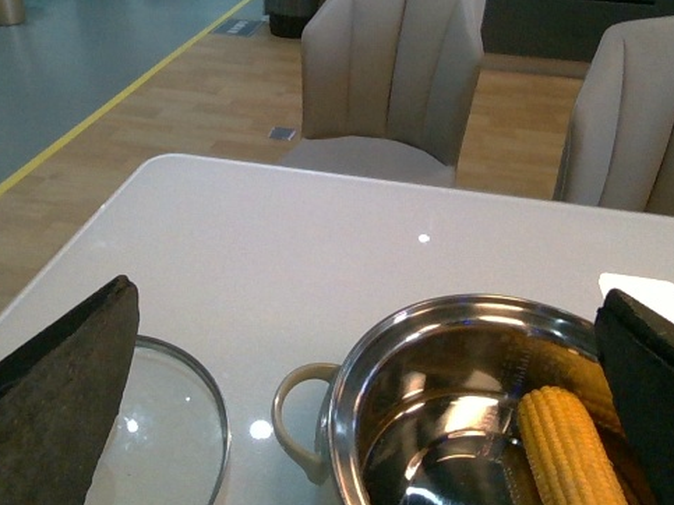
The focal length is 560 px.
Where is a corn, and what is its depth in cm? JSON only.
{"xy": [574, 475], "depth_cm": 35.6}
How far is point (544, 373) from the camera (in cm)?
40.1
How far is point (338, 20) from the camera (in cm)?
146.3
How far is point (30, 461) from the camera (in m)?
0.069
